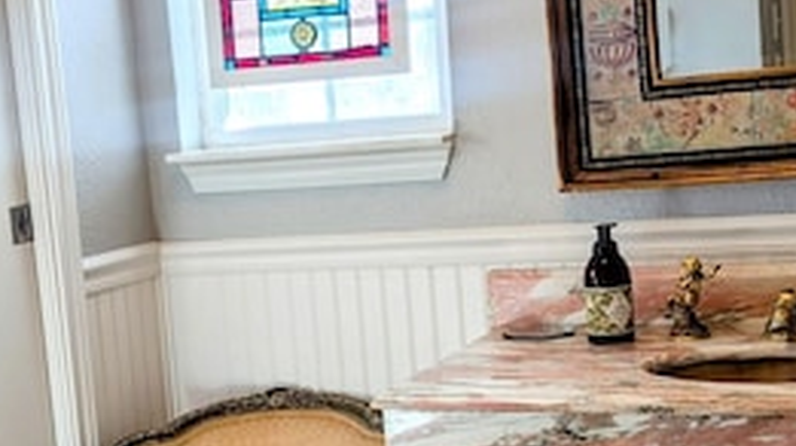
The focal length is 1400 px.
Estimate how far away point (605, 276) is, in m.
2.369
